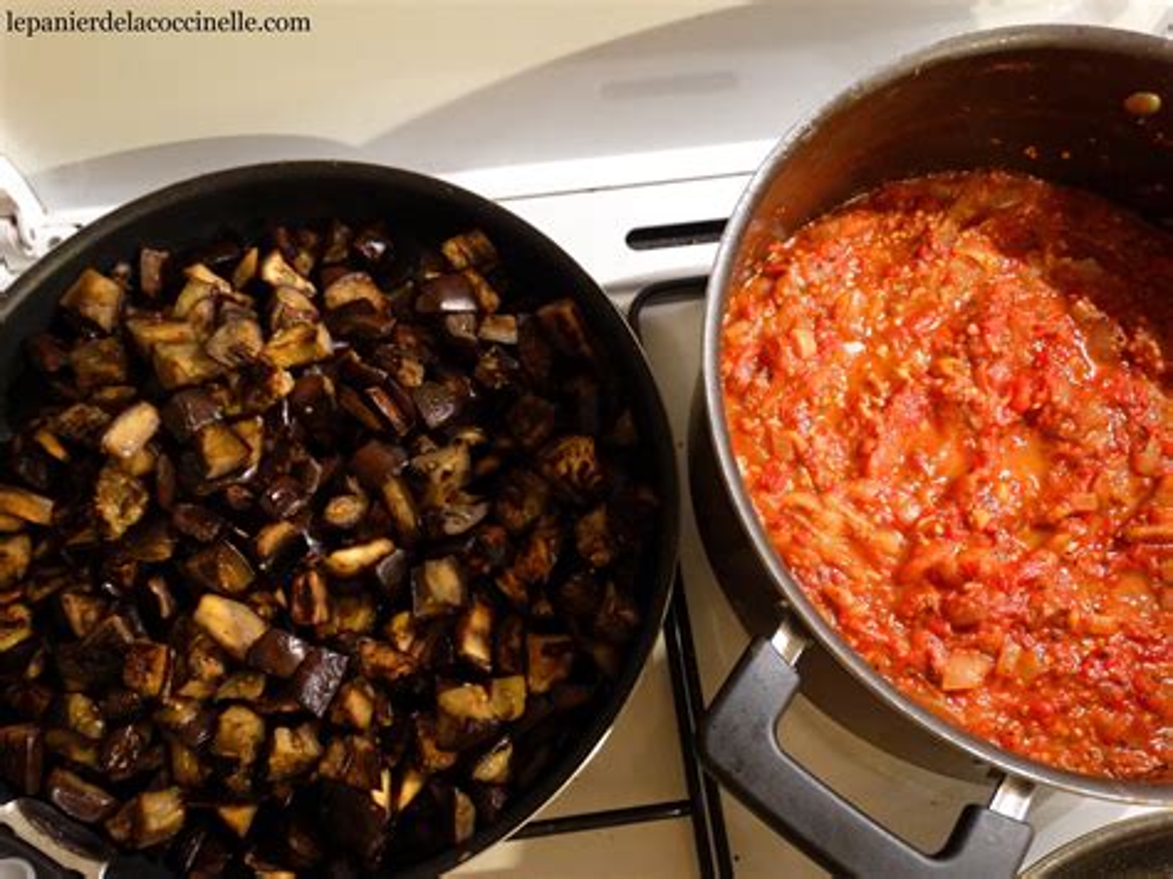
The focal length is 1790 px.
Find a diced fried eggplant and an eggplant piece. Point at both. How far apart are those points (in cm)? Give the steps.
Diced fried eggplant: pixel (149, 818), depth ≈ 57.6 cm
Eggplant piece: pixel (352, 820), depth ≈ 57.3 cm
Gap in the image plane ≈ 6.6 cm
Depth gap = 57.6 - 57.3 = 0.3 cm
Distance = sqrt(gap in the image plane^2 + depth gap^2) = sqrt(6.6^2 + 0.3^2) = 6.6 cm
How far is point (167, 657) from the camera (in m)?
0.583
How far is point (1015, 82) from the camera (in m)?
0.646
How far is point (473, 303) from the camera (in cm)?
62.4
